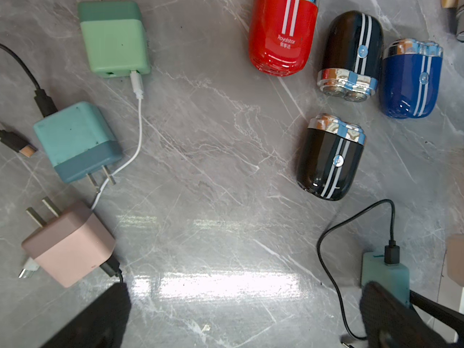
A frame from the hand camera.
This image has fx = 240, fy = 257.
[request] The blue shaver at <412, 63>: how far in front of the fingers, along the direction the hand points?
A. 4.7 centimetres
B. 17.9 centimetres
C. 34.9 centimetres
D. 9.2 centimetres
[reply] B
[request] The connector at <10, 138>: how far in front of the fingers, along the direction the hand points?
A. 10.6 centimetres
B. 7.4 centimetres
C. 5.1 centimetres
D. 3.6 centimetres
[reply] A
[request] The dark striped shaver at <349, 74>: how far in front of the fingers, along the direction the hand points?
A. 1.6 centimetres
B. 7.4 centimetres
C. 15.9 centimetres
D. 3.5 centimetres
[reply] C
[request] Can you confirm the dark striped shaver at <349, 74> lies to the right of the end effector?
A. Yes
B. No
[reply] A
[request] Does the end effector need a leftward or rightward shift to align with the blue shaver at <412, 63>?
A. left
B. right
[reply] B
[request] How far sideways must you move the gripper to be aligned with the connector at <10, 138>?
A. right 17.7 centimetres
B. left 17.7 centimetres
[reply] B
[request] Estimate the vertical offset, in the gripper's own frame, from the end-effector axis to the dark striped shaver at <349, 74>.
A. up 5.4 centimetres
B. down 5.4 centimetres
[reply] A
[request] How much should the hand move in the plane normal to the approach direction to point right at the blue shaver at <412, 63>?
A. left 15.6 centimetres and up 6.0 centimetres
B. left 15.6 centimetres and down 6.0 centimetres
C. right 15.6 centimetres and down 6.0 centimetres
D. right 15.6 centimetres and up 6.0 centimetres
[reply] D
